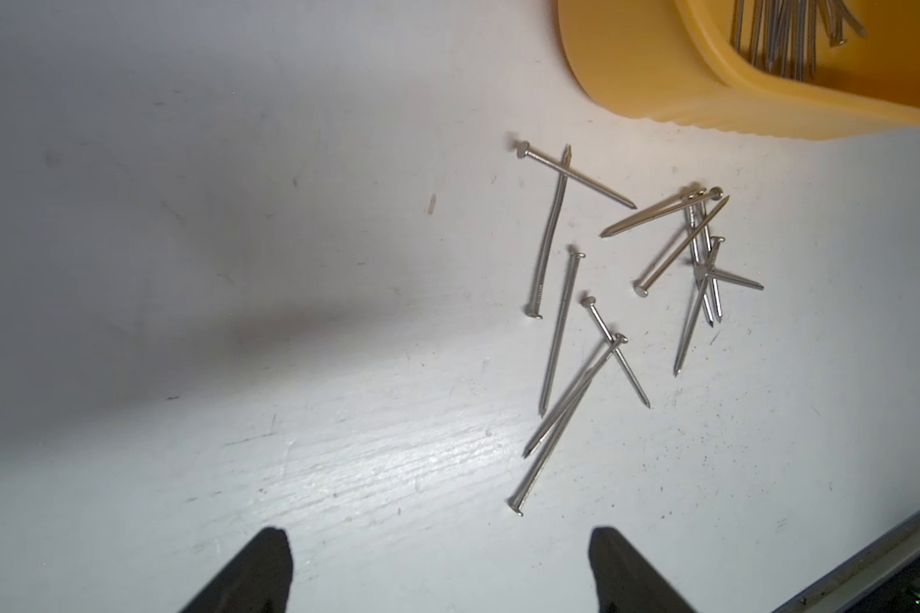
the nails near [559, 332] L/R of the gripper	right
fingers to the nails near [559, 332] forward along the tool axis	10 centimetres
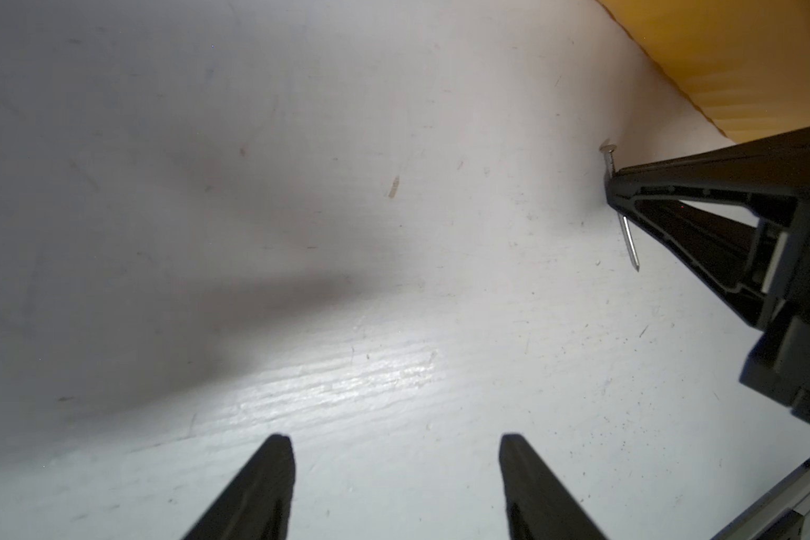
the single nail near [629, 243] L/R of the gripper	right
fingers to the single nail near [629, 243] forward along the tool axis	11 centimetres
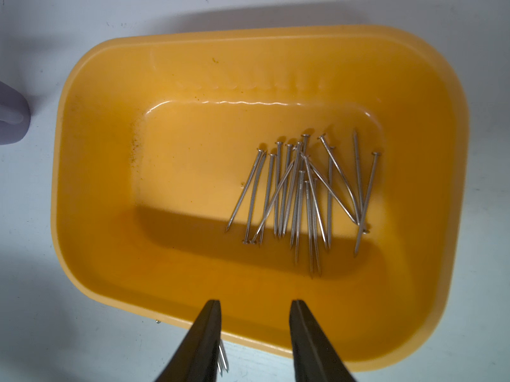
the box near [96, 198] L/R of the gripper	left
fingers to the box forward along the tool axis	9 centimetres
